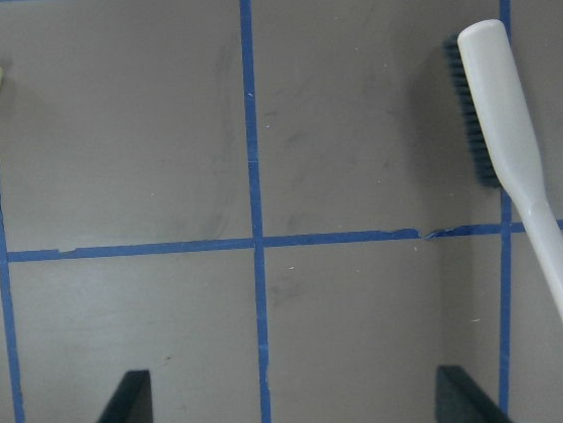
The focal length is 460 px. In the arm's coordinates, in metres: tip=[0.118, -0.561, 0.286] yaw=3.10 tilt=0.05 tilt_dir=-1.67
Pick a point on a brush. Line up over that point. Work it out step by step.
Brush: at (503, 146)
Where the gripper would land: (269, 256)
Gap right in the image ≈ 0.195 m
Gap up in the image ≈ 0.097 m
Image right, in the arm's axes = (cos(yaw), sin(yaw)) = (cos(3.10), sin(3.10)) = (-0.999, 0.042)
Image up, in the arm's axes = (-sin(yaw), cos(yaw)) = (-0.042, -0.999)
Move = gap right × image right + gap up × image up = 0.195 × (-0.999, 0.042) + 0.097 × (-0.042, -0.999) = (-0.199, -0.089) m
Target = tip + move = (0.118, -0.561) + (-0.199, -0.089) = (-0.081, -0.650) m
Distance to move = √((-0.199)² + (-0.089)²) = 0.218 m
Already lined up (within 0.02 m)? 0.218 ≥ 0.02, so no
